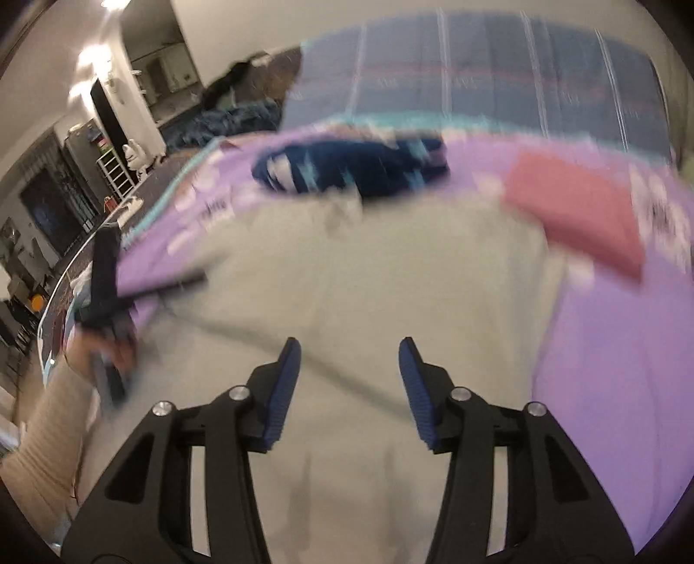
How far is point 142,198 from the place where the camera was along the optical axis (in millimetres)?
720

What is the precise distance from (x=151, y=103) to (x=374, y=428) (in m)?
4.395

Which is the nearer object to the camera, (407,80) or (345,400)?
(345,400)

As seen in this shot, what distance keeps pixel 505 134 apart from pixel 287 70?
0.957 meters

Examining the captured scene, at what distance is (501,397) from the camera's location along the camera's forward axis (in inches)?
5.83

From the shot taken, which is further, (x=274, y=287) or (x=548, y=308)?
(x=274, y=287)

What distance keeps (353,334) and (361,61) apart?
0.978 m

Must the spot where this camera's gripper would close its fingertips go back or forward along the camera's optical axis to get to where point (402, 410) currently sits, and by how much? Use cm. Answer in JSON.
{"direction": "forward", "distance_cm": 4.1}

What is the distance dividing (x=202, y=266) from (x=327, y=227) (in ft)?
0.642

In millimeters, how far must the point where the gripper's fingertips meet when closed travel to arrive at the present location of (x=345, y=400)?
81

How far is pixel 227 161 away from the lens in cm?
67.7

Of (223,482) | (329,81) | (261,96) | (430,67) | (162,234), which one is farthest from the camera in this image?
(261,96)

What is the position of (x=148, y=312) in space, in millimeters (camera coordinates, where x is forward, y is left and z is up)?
(335, 313, -57)

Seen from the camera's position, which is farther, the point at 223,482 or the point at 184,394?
the point at 184,394

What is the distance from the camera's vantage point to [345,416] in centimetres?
17.9

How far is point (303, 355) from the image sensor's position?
0.223 m

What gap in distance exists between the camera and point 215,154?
0.703 m

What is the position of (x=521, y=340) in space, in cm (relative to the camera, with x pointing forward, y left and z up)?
(16.7, -13.2, -4.9)

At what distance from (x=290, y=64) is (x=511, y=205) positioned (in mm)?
1178

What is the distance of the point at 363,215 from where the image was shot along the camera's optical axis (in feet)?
1.079

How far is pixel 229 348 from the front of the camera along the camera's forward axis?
24.6 cm

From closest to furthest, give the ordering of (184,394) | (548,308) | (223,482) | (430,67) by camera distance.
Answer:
(223,482) → (548,308) → (184,394) → (430,67)

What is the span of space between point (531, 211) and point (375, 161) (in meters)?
0.199

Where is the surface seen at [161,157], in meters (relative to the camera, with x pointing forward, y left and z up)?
(1.020, 0.944, 0.604)

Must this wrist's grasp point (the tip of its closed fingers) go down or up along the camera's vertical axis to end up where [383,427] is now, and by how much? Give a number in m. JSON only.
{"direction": "down", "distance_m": 0.070}

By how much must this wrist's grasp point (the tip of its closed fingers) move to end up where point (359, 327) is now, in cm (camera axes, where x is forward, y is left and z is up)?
(9.9, -1.0, -0.8)

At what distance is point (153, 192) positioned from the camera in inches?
28.40
